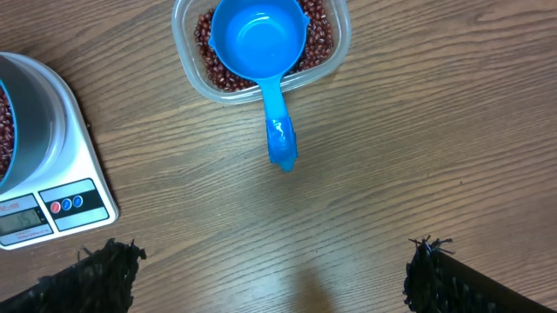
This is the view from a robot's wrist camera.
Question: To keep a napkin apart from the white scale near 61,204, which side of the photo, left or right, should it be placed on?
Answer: right

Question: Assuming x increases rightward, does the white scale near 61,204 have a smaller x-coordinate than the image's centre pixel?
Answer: yes

